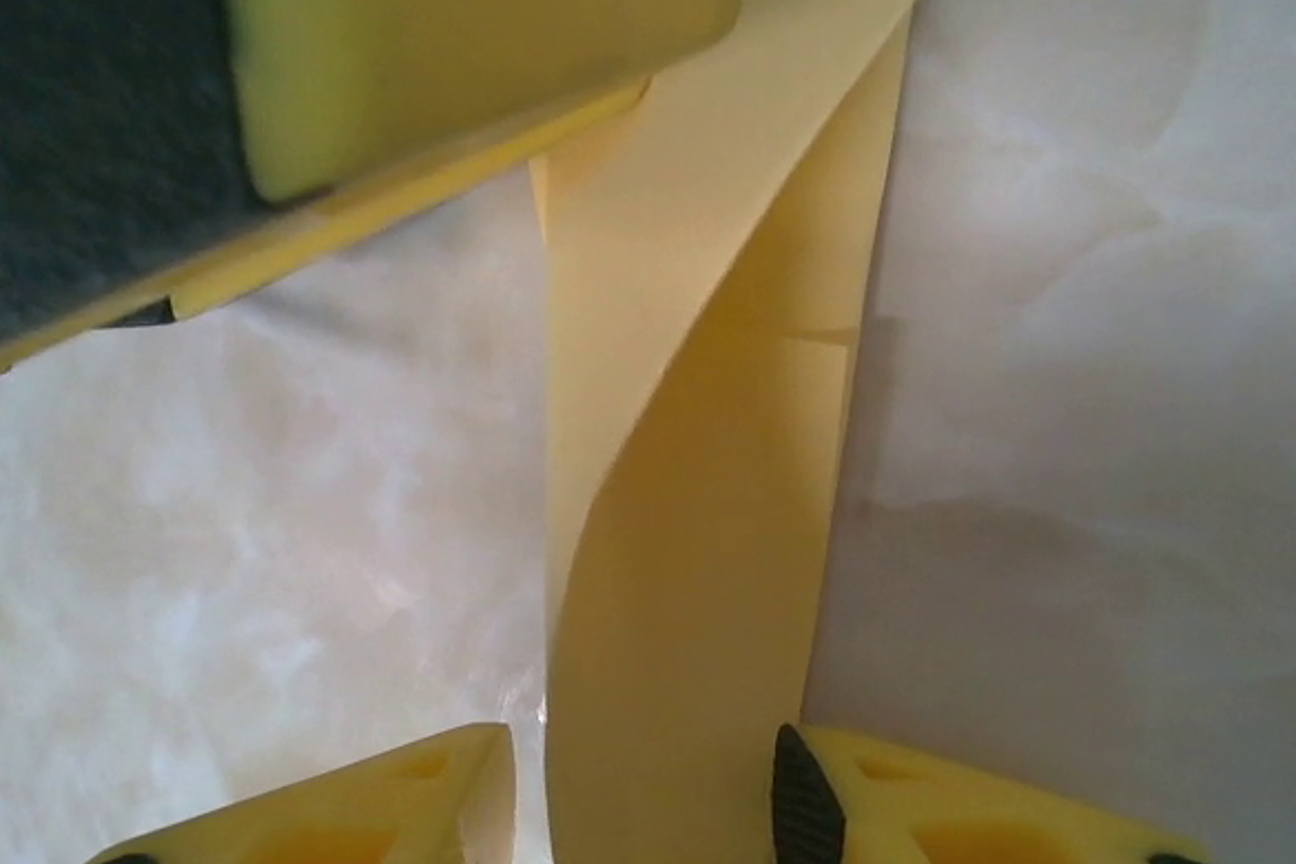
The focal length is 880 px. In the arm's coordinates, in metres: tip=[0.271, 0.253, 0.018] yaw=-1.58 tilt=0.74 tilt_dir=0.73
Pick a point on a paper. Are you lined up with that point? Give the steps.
Paper: at (710, 218)
Spot straight below the gripper: (688, 749)
Gap right in the picture ≈ 0.004 m
Gap up in the picture ≈ 0.060 m
Picture right, in the arm's axes = (cos(yaw), sin(yaw)) = (cos(-1.58), sin(-1.58)) = (-0.009, -1.000)
Picture up, in the arm's axes = (-sin(yaw), cos(yaw)) = (1.000, -0.009)
Move = gap right · picture right + gap up · picture up = 0.004 · (-0.009, -1.000) + 0.060 · (1.000, -0.009) = (0.060, -0.005) m
Goal = tip + move = (0.271, 0.253) + (0.060, -0.005) = (0.331, 0.248) m
Distance to move = √(0.060² + (-0.005)²) = 0.060 m
Lined up (within 0.02 m)? 0.060 ≥ 0.02, so no
